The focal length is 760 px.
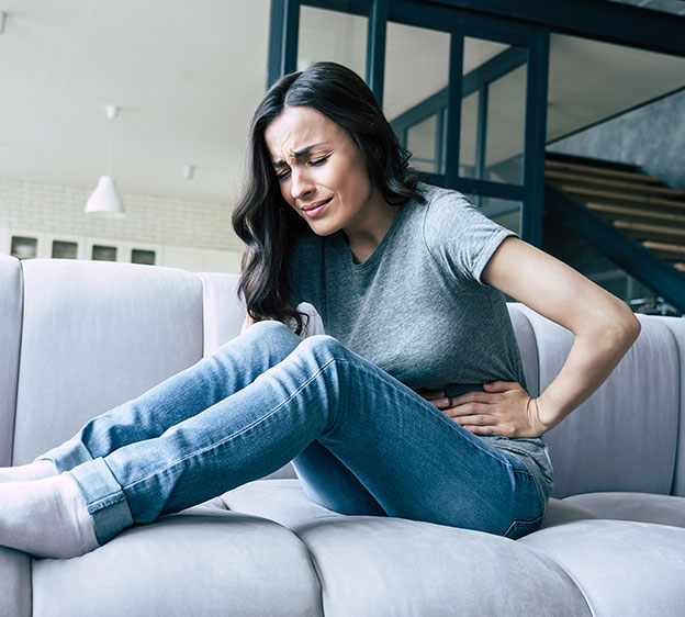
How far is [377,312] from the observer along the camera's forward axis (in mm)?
1372

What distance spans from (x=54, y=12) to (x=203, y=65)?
1.05 m

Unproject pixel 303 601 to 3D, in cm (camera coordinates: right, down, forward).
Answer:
(-5, 35, 92)

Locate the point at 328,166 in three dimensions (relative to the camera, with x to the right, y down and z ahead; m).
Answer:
(-0.02, -0.25, 1.33)

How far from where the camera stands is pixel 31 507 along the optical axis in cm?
85

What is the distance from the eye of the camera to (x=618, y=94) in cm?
552

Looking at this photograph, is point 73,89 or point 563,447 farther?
point 73,89

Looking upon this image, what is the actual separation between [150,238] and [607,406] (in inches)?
321

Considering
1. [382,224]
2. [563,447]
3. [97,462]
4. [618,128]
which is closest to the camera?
[97,462]

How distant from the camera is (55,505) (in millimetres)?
857

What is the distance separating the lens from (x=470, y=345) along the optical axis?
51.4 inches

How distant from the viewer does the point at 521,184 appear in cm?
397

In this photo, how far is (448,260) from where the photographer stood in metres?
1.26

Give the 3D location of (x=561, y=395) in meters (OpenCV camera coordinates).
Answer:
(0.36, 0.14, 1.25)

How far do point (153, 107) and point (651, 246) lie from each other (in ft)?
13.0

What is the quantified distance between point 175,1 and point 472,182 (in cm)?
205

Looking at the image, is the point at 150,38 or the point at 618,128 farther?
the point at 618,128

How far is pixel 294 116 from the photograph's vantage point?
4.39ft

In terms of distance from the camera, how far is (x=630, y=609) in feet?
3.31

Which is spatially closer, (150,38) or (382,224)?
(382,224)

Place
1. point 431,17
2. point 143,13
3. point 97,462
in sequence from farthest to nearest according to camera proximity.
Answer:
1. point 143,13
2. point 431,17
3. point 97,462

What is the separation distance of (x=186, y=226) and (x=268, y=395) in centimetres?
884

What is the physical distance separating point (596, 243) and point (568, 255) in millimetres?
1932
